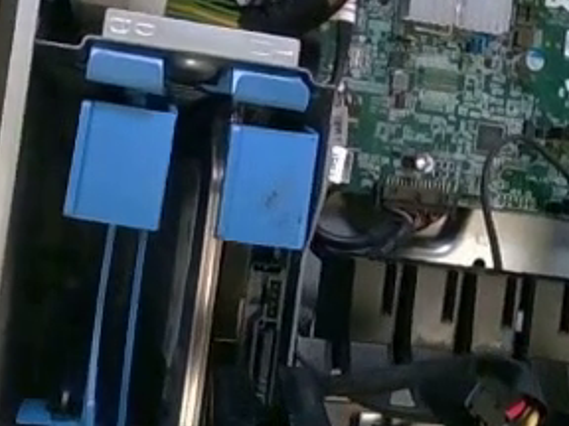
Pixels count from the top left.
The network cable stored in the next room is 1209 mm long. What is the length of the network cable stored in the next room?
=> The network cable is 1209 mm long.
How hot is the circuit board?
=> Can't tell from the photo.
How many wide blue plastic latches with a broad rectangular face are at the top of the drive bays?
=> There are two of them.
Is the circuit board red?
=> No, the circuit board is green.
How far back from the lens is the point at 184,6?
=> Roughly 23.1 centimeters.
